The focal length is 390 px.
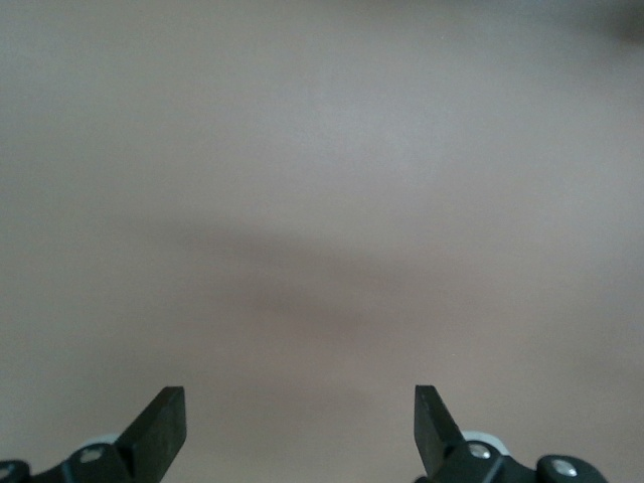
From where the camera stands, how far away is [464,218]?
54.7cm

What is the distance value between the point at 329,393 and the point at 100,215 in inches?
16.79

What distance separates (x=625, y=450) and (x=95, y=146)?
91.0 cm

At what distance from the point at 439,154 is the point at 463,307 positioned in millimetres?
223

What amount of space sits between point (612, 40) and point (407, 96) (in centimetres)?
27.3

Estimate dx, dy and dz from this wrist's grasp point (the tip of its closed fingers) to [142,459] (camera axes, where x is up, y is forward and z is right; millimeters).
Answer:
(-3, -46, -46)

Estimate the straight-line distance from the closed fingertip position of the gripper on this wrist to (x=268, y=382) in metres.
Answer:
0.459

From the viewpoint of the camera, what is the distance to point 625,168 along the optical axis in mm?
532

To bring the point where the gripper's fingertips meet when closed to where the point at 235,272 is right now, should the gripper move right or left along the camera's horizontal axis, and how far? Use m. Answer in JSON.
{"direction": "left", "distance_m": 0.119}

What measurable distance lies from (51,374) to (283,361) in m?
0.359

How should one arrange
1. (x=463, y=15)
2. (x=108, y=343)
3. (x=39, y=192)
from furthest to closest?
(x=108, y=343)
(x=39, y=192)
(x=463, y=15)

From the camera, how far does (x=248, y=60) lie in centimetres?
51.6

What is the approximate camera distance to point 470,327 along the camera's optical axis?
0.573m

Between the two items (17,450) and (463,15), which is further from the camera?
(17,450)

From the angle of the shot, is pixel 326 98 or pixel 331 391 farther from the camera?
pixel 331 391

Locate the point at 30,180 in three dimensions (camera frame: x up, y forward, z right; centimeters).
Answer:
(9.2, 54.6, -41.6)

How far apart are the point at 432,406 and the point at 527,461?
2.029 ft

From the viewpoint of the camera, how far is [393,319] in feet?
1.879

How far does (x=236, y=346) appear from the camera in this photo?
58.4 centimetres

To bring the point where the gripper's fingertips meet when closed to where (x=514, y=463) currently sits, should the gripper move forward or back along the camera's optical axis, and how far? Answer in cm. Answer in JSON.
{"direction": "back", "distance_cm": 6.0}

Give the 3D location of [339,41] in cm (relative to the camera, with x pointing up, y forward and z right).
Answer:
(26.9, 51.0, 1.9)

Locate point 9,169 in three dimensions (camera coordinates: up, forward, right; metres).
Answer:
(0.107, 0.544, -0.444)

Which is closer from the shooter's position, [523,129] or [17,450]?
[523,129]

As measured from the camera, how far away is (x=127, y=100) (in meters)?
0.526

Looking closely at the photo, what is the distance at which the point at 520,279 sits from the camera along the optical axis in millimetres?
560

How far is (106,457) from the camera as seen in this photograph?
0.104 metres

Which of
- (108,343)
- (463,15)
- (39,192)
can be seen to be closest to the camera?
(463,15)
